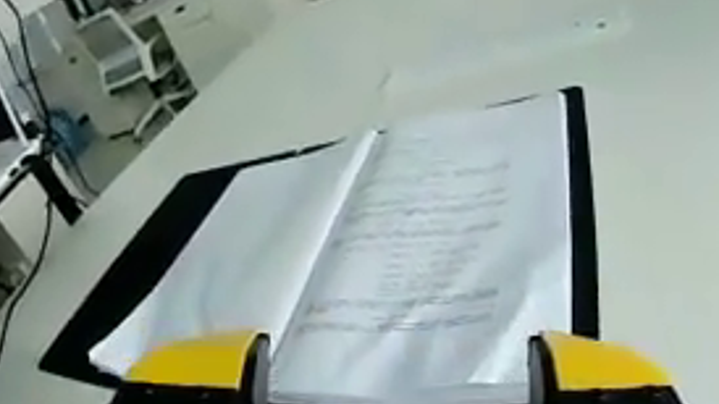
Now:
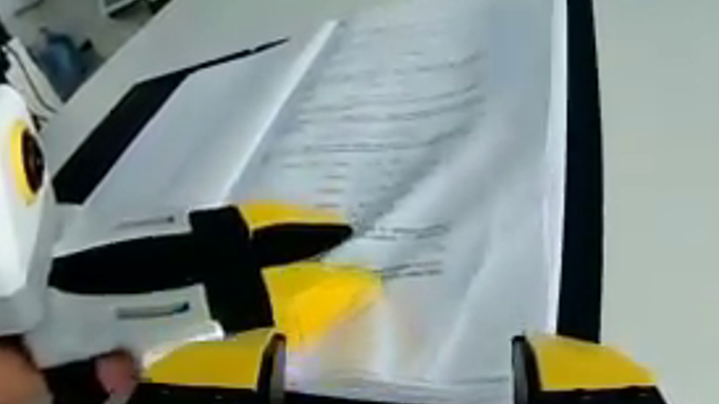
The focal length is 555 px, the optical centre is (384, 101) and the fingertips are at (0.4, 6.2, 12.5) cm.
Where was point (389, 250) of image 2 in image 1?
[451, 310]
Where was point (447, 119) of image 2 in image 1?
[483, 212]
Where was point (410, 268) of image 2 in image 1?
[467, 318]
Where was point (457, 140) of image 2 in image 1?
[493, 229]
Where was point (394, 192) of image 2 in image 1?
[447, 268]
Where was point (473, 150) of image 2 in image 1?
[507, 237]
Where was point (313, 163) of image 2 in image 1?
[375, 246]
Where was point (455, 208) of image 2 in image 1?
[499, 279]
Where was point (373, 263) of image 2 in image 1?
[439, 320]
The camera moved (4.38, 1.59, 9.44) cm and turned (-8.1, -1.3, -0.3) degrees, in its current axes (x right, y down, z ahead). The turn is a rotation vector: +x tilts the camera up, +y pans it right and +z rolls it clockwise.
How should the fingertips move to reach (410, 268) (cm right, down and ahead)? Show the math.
Match in image 1: (467, 318)
Lens distortion: too large to triangulate
Estimated depth ≈ 20.6 cm
Right of the camera ≈ 1.0 cm
Down from the camera ≈ 6.4 cm
Offset = (right, down, depth) − fingertips = (1.0, 6.4, 20.6) − (0.4, 6.2, 12.5) = (0.6, 0.2, 8.1) cm
Between the fingers? no
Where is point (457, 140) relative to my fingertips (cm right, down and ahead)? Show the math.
Match in image 1: (493, 229)
Lens distortion: too large to triangulate
Estimated depth ≈ 26.4 cm
Right of the camera = (x − centre x) × depth ÷ focal length = (457 − 384) × 26.4 ÷ 555 = 3.5 cm
Down from the camera = (y − centre y) × depth ÷ focal length = (140 − 101) × 26.4 ÷ 555 = 1.9 cm
Offset = (right, down, depth) − fingertips = (3.5, 1.9, 26.4) − (0.4, 6.2, 12.5) = (3.1, -4.3, 13.9) cm
Between the fingers? no
